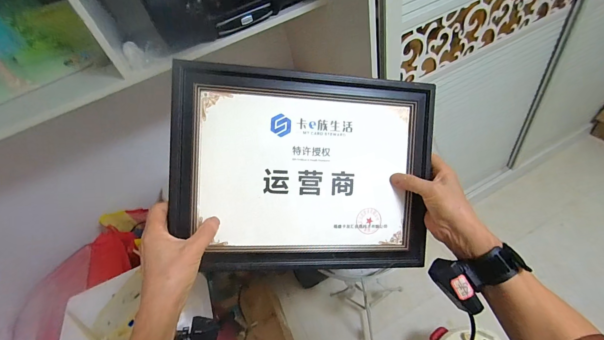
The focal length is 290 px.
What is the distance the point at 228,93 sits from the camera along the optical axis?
370 millimetres

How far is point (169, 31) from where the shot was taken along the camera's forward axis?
0.67 meters

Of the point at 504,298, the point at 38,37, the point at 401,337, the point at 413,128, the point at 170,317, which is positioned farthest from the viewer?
the point at 401,337

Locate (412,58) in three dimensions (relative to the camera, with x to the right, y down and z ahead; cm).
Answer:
(33.5, -33.9, 88.5)

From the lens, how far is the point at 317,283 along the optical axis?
58.18 inches

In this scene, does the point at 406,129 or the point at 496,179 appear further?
the point at 496,179

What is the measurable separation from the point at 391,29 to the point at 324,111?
0.53m

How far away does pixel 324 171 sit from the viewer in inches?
15.55

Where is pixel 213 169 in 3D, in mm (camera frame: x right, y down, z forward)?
(-114, 0, 371)

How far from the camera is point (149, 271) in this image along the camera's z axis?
0.30 meters

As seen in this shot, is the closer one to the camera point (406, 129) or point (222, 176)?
point (222, 176)

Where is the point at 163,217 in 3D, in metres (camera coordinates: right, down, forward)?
(-0.167, 0.057, 0.349)

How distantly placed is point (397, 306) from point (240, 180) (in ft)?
4.04

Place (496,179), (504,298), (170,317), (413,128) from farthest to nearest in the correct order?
(496,179) > (413,128) > (504,298) > (170,317)

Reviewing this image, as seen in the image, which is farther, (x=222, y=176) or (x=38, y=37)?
(x=38, y=37)

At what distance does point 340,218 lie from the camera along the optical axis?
402 mm

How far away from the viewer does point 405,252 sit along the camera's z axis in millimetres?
417

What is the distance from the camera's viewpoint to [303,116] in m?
0.39

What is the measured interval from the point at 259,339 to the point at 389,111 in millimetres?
1081

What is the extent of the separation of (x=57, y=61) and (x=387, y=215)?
929 millimetres

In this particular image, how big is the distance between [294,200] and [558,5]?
1330mm

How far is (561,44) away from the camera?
117.3 cm

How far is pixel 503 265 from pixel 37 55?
3.608 feet
